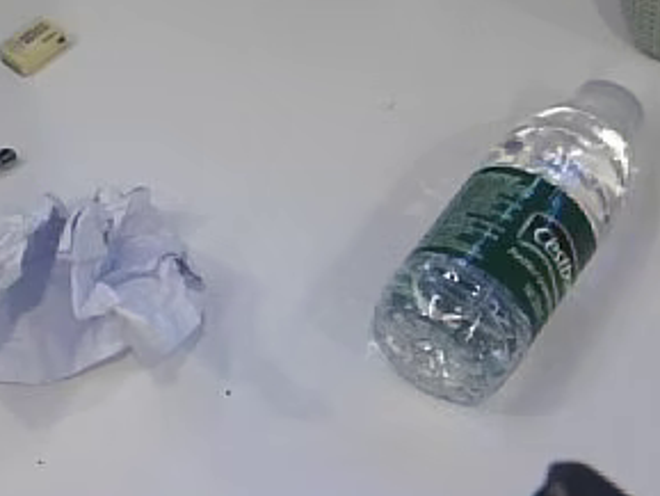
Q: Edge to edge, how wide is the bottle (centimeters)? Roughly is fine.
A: 6 centimetres.
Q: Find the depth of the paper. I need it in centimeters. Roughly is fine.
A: 50 centimetres.
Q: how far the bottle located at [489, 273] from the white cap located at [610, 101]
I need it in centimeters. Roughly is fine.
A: 12 centimetres.
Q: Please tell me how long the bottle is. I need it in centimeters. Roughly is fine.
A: 16 centimetres.
